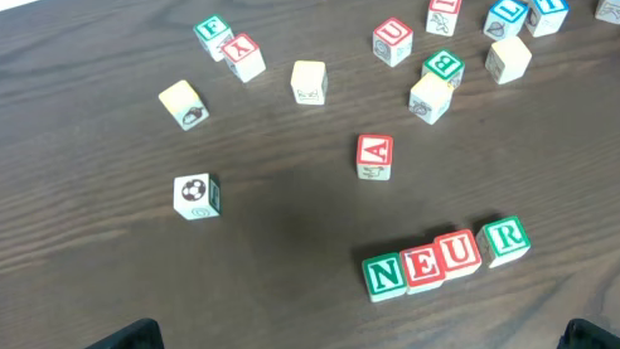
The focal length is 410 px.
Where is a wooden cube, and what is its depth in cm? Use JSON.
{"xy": [392, 34], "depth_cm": 41.1}
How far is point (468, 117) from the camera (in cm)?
40.3
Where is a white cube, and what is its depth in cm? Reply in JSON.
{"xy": [509, 10], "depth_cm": 41.6}
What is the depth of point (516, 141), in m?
0.39
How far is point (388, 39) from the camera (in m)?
0.41
